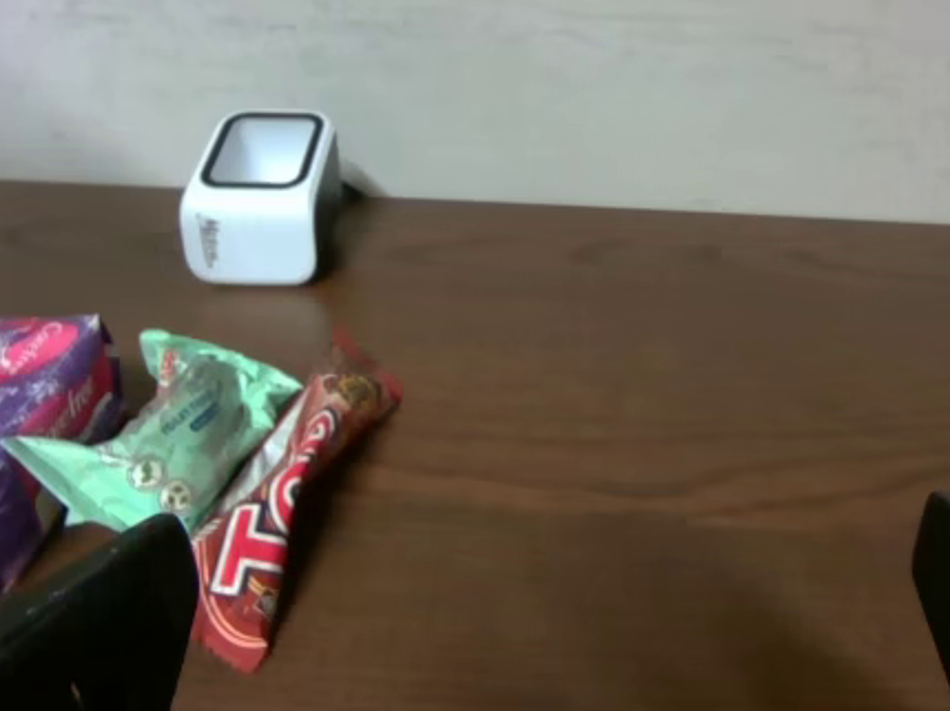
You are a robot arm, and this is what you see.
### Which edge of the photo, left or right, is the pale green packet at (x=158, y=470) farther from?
right

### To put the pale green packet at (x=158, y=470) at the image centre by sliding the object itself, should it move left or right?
right

